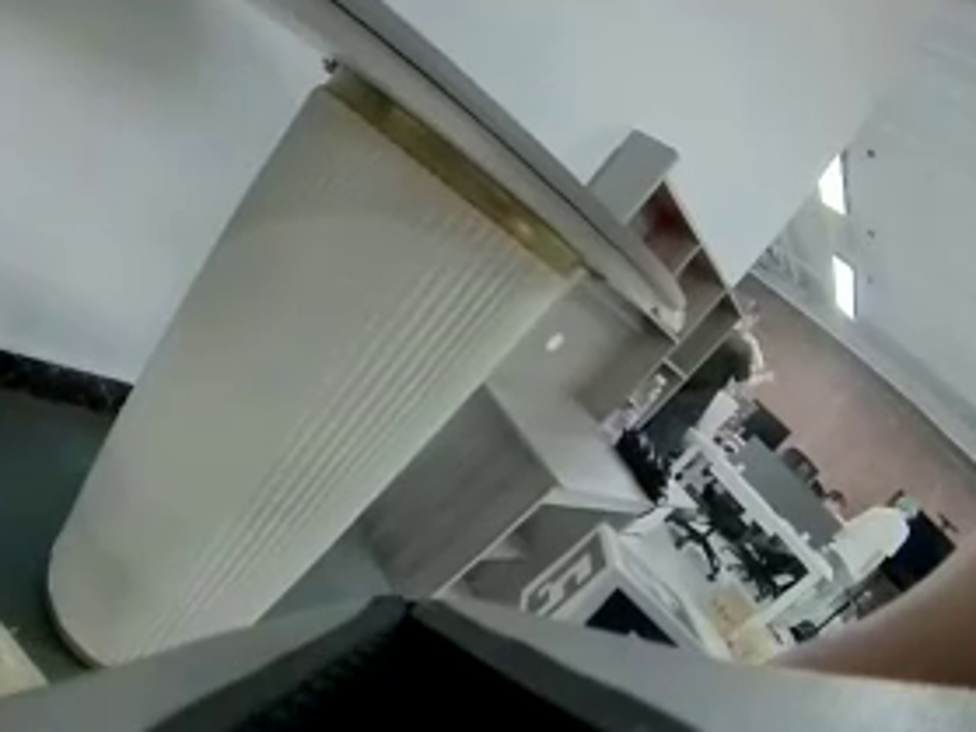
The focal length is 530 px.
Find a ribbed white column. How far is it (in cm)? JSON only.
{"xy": [358, 299], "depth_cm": 40.7}
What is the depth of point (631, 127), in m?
1.05
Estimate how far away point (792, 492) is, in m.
2.92
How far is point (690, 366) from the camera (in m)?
1.61
